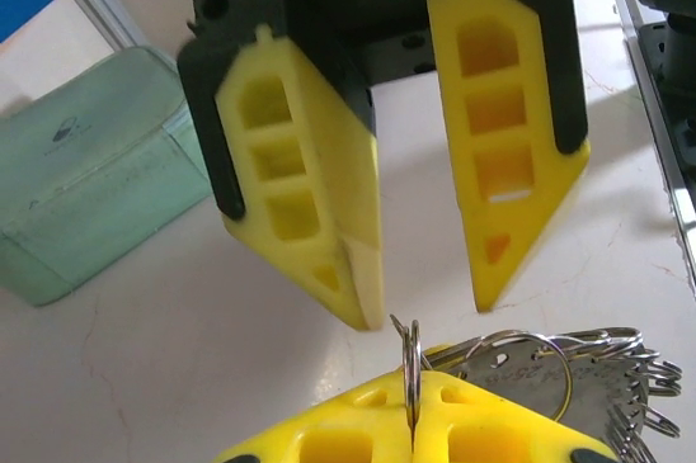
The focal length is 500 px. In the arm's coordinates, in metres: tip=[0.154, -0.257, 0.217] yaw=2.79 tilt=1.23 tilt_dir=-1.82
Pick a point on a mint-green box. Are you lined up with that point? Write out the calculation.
Mint-green box: at (103, 161)
Going straight down, the gripper lands: below the picture
Gap right in the picture ≈ -0.317 m
Gap up in the picture ≈ 0.299 m
Picture right, in the arm's axes = (cos(yaw), sin(yaw)) = (cos(2.79), sin(2.79)) = (-0.939, 0.344)
Picture up, in the arm's axes = (-sin(yaw), cos(yaw)) = (-0.344, -0.939)
Move = gap right × picture right + gap up × picture up = -0.317 × (-0.939, 0.344) + 0.299 × (-0.344, -0.939) = (0.195, -0.390) m
Goal = tip + move = (0.154, -0.257) + (0.195, -0.390) = (0.349, -0.647) m
Distance to move = √(0.195² + (-0.390)²) = 0.436 m
Lined up (within 0.02 m)? 0.436 ≥ 0.02, so no
